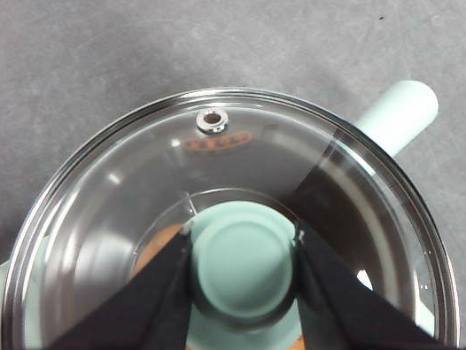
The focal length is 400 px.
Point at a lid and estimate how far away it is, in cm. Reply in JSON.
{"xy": [198, 150], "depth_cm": 17.6}
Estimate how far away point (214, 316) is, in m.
0.106
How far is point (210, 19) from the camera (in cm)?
40.8
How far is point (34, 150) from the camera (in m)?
0.339
